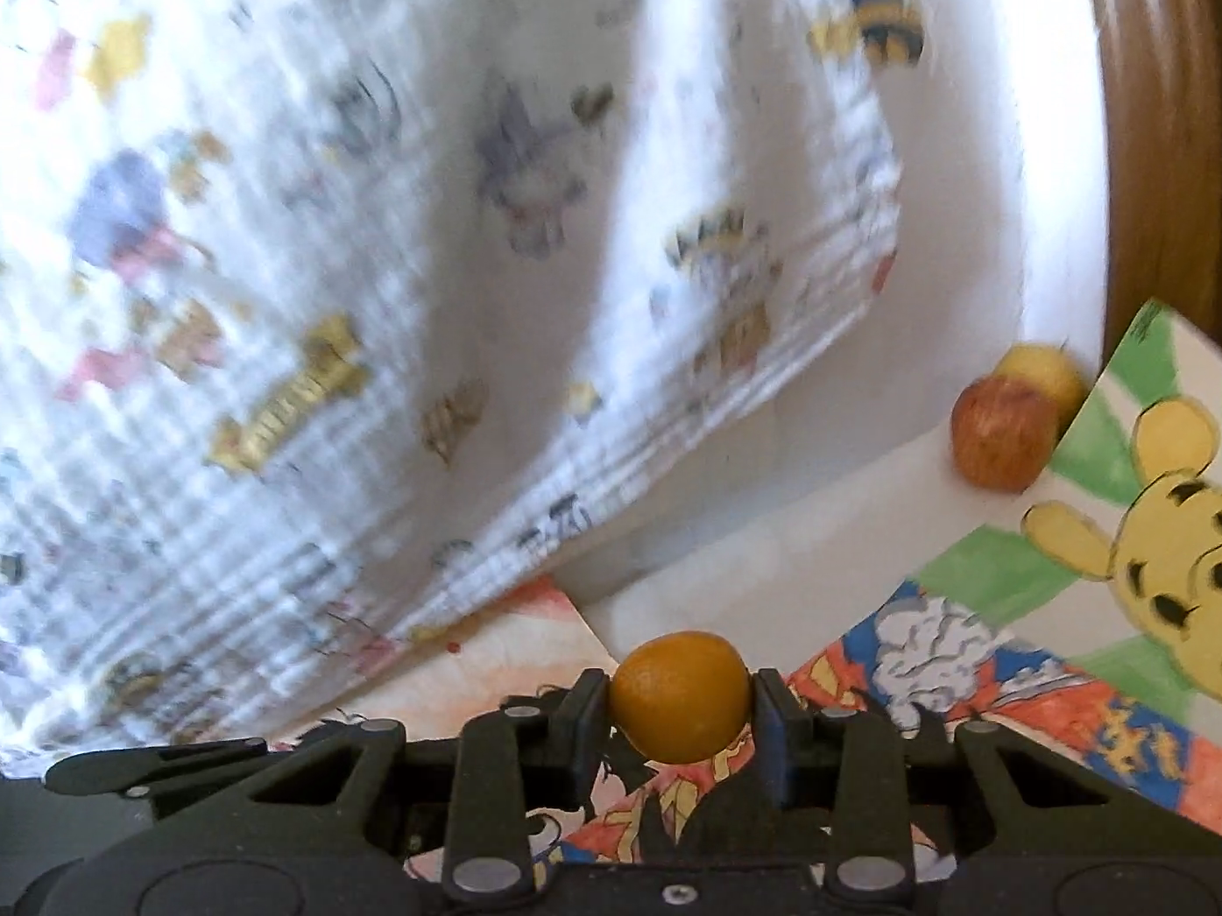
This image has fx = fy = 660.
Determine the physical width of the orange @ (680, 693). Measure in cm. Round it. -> 3
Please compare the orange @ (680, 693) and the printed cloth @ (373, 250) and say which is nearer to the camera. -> orange
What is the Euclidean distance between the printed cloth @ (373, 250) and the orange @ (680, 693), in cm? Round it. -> 17
